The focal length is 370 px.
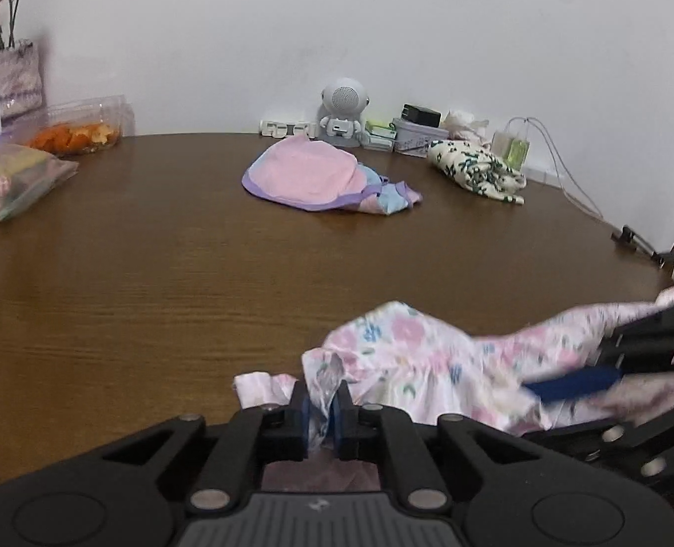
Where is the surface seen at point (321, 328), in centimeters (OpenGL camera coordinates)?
(-1.0, -3.4, -23.0)

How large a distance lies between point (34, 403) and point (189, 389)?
0.093 meters

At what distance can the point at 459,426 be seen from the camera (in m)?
0.087

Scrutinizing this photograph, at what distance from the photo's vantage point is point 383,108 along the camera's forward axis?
0.694m

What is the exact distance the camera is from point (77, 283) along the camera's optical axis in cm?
22.8

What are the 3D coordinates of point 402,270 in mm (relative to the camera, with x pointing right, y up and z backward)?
(54, 3, -305)

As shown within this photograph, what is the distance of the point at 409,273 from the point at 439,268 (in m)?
0.036

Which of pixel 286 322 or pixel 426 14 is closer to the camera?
pixel 286 322

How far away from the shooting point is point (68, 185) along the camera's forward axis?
38.6cm

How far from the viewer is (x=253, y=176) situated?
420mm

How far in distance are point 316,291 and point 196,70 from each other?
1.922 ft

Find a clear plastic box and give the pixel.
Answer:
[82, 124]

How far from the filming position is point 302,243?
0.319 metres

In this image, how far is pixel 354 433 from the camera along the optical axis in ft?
0.320

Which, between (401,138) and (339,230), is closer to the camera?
(339,230)

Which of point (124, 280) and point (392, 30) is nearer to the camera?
point (124, 280)

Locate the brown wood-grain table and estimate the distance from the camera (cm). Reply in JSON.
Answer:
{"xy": [132, 263], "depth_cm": 26.0}

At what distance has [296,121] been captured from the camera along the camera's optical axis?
0.688 metres

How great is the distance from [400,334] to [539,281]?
23.4cm
